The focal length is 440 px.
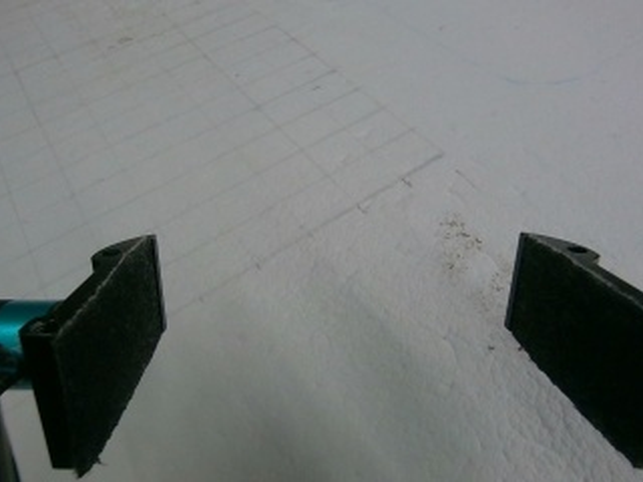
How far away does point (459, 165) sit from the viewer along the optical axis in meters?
0.191

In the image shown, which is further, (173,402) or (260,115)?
(260,115)

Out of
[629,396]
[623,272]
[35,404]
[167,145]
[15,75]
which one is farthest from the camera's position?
[15,75]

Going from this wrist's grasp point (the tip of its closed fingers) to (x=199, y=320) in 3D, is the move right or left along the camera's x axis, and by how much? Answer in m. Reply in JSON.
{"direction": "left", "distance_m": 0.043}

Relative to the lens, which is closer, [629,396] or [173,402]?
[629,396]

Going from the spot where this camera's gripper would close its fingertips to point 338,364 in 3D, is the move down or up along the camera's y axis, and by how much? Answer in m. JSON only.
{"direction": "down", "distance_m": 0.033}

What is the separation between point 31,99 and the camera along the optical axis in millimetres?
224

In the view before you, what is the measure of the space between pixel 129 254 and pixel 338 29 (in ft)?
0.717

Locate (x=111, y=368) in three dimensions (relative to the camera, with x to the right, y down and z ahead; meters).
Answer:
(-0.037, 0.023, 0.074)

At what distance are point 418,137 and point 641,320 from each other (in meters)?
0.145

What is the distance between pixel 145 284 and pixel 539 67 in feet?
0.742

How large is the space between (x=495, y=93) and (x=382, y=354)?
0.147 m

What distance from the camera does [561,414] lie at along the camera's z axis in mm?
132

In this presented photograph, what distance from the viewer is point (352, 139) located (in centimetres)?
20.1

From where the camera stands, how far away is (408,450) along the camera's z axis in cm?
12.6

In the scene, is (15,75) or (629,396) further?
(15,75)

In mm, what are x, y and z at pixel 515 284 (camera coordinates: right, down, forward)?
(42, 9, 98)

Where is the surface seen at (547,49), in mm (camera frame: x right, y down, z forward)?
(119, -102, 239)

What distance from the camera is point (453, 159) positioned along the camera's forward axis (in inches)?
7.58

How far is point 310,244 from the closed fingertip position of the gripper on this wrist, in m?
0.055

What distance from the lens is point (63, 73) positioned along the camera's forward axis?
238 mm

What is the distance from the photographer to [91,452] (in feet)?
0.223

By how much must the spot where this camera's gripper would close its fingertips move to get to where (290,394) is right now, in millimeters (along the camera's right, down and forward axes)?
(-10, 41, 22)

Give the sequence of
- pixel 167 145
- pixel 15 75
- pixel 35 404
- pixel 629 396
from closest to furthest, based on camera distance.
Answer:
pixel 629 396 < pixel 35 404 < pixel 167 145 < pixel 15 75

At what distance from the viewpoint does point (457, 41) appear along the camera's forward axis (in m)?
0.246

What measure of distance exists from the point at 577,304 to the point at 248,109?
0.175m
